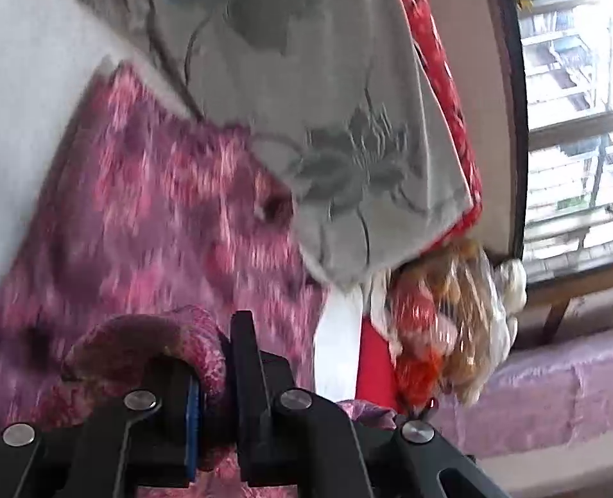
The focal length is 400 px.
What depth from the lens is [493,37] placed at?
64.2 cm

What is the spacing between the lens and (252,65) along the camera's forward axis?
329 mm

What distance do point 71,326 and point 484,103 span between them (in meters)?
0.882

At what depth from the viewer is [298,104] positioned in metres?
0.379

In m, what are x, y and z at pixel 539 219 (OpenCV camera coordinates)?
(0.992, -0.101, 1.454)

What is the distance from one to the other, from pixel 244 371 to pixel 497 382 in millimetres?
1923

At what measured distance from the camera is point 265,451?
7.2 cm

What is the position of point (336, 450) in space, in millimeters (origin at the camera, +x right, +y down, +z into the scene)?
(7, 37, 66)

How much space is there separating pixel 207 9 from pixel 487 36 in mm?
619

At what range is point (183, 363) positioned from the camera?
0.094 m

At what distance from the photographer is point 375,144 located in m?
0.455

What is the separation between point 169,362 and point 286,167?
361mm

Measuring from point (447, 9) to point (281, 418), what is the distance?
75.6 centimetres

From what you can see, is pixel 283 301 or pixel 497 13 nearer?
pixel 283 301

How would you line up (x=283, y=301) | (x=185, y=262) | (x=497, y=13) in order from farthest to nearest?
(x=497, y=13)
(x=283, y=301)
(x=185, y=262)

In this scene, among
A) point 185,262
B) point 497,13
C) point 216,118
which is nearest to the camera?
point 185,262

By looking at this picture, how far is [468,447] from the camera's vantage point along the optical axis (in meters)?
1.785

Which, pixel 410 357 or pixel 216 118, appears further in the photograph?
pixel 410 357

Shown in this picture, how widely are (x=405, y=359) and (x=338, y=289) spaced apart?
622mm

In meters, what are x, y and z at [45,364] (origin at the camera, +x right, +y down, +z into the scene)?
(-0.139, 0.067, 0.177)

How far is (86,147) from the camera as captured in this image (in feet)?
0.697

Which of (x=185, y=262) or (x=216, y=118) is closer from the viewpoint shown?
(x=185, y=262)

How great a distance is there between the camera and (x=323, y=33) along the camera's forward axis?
0.332m
